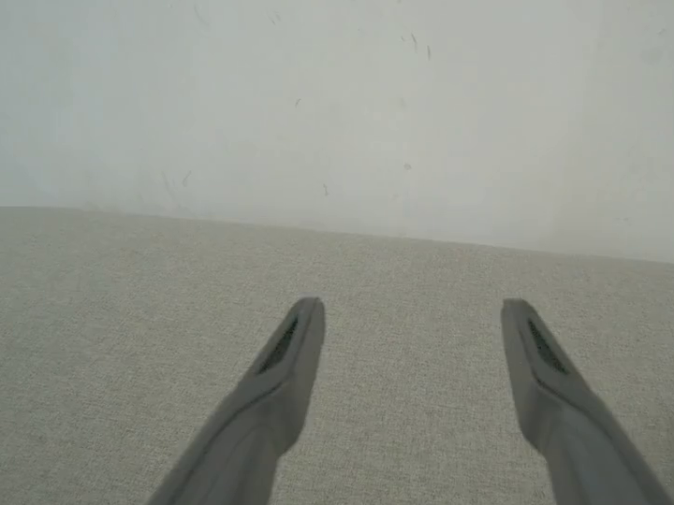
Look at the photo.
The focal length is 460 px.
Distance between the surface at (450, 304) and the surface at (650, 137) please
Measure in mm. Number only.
367
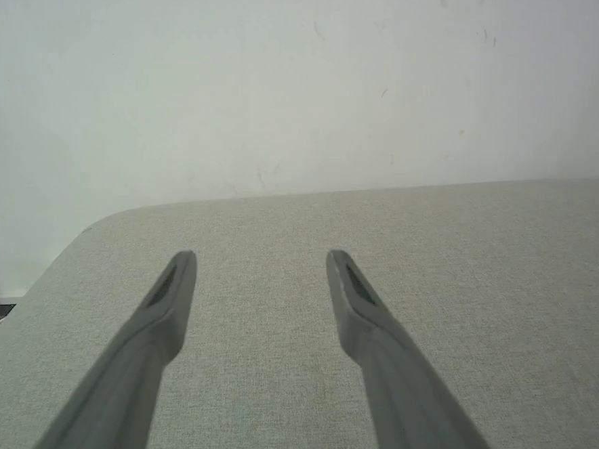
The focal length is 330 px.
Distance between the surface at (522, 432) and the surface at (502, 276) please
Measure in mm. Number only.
143
